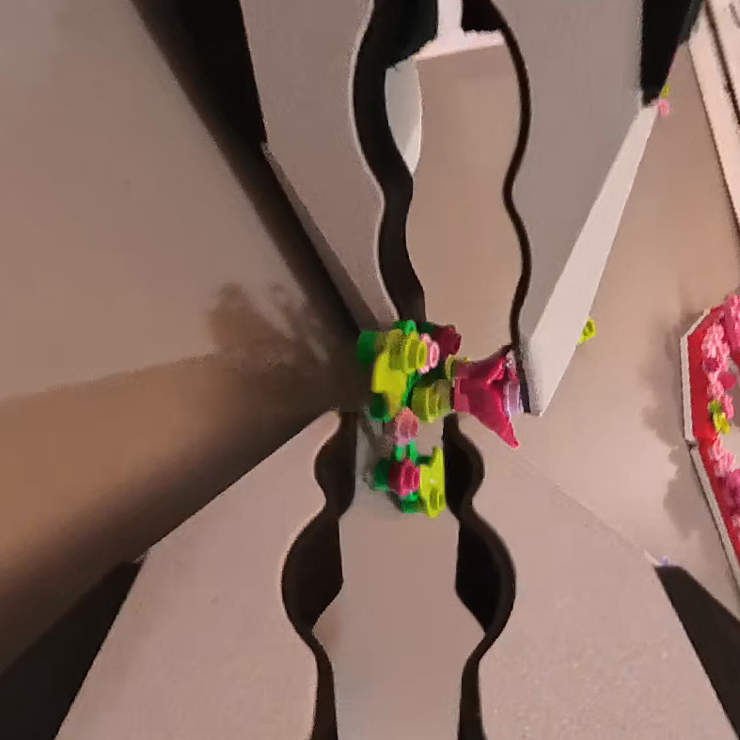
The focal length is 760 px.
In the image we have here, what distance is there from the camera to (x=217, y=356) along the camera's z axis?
143 mm

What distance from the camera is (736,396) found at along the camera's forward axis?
1.222ft

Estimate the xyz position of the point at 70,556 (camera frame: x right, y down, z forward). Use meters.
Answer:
(-0.044, 0.028, 0.112)

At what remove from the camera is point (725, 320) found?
33.2 centimetres

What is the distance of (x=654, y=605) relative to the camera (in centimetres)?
8.5

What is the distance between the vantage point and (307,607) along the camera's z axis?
0.338 ft

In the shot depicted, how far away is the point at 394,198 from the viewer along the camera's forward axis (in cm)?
15.3

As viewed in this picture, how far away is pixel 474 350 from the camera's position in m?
0.207

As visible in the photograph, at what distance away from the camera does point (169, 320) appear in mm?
137

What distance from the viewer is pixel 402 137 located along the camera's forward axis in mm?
181

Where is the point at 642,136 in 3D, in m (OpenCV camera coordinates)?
(0.047, -0.038, 0.135)

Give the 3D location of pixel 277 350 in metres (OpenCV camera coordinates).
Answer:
(-0.018, -0.003, 0.154)
